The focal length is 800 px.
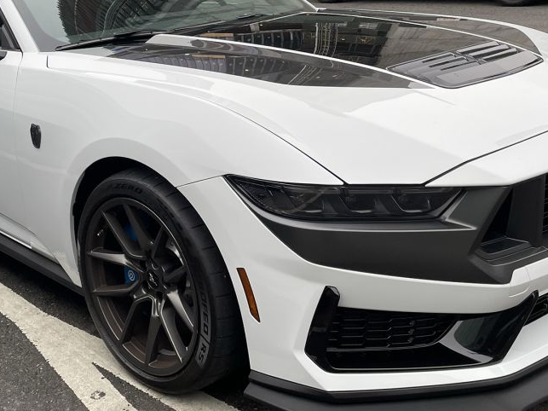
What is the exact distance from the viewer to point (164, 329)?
2.63 metres

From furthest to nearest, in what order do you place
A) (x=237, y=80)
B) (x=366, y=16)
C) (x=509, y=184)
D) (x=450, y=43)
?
(x=366, y=16)
(x=450, y=43)
(x=237, y=80)
(x=509, y=184)

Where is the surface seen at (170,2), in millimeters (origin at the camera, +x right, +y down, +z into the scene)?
(-463, -900, 3534)

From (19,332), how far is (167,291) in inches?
38.1

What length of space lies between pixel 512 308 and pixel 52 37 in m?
2.04

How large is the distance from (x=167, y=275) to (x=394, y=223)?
31.6 inches

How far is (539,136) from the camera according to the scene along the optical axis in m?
2.28

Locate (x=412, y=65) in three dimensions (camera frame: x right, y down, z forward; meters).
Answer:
(0.45, -0.46, 2.63)

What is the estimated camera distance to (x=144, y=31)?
3304 millimetres

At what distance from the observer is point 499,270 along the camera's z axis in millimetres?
2110

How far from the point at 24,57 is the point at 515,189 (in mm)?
1943

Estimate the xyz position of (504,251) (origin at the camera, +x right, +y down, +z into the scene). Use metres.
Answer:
(0.61, 0.12, 2.16)

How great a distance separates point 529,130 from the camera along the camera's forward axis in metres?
2.30

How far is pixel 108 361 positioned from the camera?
9.75ft

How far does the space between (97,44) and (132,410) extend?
4.67 feet

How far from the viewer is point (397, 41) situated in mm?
2969

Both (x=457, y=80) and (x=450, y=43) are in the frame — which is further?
(x=450, y=43)

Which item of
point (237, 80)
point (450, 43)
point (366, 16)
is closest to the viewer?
point (237, 80)

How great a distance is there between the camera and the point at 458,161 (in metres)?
2.11

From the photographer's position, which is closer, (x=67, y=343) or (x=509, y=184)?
(x=509, y=184)

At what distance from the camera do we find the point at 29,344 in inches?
123

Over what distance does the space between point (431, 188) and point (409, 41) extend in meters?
1.05

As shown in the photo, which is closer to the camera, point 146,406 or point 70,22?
point 146,406
